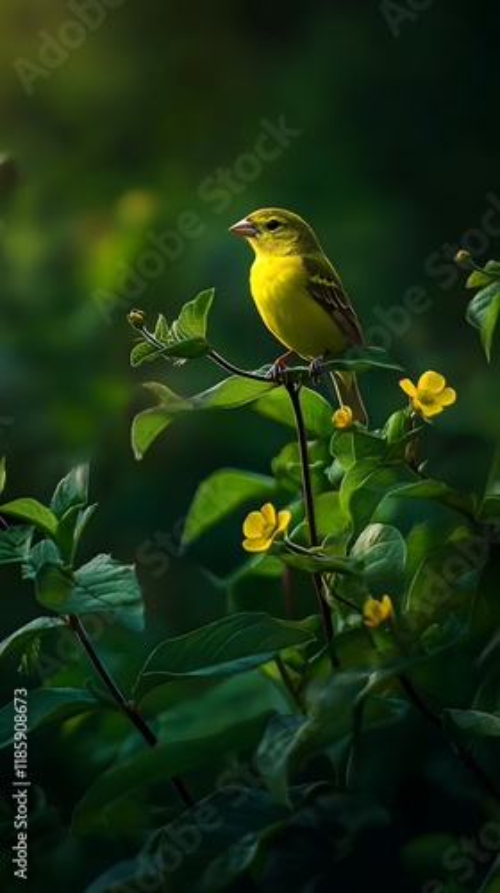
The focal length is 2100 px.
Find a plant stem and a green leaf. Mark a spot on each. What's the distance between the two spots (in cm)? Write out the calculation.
Plant stem: pixel (309, 504), depth ≈ 92.5 cm
Green leaf: pixel (154, 774), depth ≈ 89.4 cm
Difference in the image plane ≈ 13.2 cm
Depth difference = 92.5 - 89.4 = 3.1 cm
Total distance = √(difference in the image plane² + depth difference²) = √(13.2² + 3.1²) = 13.6 cm
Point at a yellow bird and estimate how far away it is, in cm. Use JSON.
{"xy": [300, 293], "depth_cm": 118.3}
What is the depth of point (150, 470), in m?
1.338
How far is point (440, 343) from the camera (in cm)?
148.1
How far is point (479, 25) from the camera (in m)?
1.771
